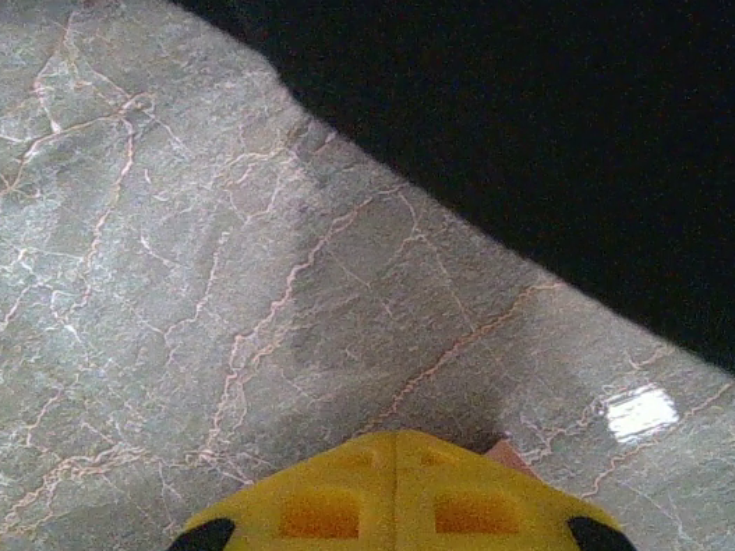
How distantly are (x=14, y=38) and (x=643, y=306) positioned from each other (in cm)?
13.8

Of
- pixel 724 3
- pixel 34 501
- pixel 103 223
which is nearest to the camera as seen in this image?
pixel 724 3

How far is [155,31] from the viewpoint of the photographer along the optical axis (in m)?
0.104

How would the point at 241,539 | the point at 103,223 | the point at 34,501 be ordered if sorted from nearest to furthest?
the point at 241,539 → the point at 103,223 → the point at 34,501

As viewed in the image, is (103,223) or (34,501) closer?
(103,223)

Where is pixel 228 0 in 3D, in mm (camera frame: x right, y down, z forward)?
(-26, -52, 101)

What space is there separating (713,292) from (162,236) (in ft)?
0.382

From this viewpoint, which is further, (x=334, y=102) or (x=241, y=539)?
(x=334, y=102)

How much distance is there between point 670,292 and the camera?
11.1cm

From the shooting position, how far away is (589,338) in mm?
116

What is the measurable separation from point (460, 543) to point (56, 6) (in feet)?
0.378

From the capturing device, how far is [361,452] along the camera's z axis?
0.084 m

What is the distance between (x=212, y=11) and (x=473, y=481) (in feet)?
0.307

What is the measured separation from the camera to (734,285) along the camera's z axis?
109mm

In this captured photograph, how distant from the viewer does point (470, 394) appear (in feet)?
0.399

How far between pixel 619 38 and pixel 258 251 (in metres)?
0.082

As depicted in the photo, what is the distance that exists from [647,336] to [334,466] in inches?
2.97

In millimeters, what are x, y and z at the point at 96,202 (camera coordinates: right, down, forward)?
(-56, -15, 116)

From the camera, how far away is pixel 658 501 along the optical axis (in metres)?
0.126

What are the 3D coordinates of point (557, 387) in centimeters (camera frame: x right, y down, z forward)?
(4.2, 2.5, 12.0)

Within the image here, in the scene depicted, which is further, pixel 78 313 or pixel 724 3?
pixel 78 313

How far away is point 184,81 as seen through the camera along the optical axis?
4.20 inches

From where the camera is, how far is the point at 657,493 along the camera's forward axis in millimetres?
126
